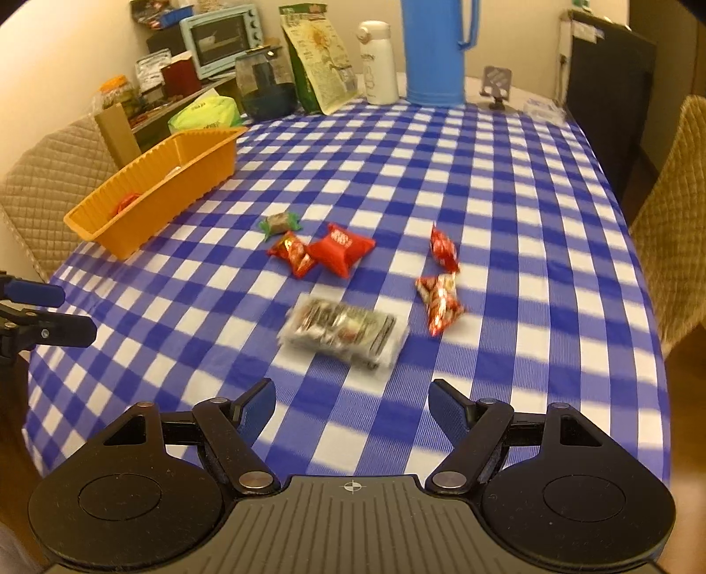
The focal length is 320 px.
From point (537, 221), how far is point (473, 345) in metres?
0.18

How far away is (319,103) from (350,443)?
2.002 ft

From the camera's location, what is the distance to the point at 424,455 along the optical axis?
183mm

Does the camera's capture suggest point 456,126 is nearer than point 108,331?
No

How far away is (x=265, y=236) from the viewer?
33.3 cm

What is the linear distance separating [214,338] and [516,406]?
0.770 ft

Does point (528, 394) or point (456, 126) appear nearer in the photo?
point (528, 394)

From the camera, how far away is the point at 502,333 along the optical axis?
229 millimetres

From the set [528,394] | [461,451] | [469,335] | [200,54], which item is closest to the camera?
[461,451]

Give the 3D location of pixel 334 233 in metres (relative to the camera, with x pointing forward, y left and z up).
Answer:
(0.277, 0.014, 0.061)

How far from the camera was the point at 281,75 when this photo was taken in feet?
1.78

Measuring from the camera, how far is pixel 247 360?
9.44 inches

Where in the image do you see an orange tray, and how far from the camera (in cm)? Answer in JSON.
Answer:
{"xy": [176, 186], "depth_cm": 36.2}

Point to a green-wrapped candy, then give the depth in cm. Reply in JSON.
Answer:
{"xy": [279, 223], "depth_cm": 32.7}

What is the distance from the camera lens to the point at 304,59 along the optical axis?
0.50 meters

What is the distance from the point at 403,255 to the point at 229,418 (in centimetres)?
23.4

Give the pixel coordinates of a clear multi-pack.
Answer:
(344, 331)

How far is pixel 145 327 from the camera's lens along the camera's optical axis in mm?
276

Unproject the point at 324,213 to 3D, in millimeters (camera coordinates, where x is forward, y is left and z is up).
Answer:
(346, 29, 99)

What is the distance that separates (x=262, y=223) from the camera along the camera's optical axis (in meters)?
0.34
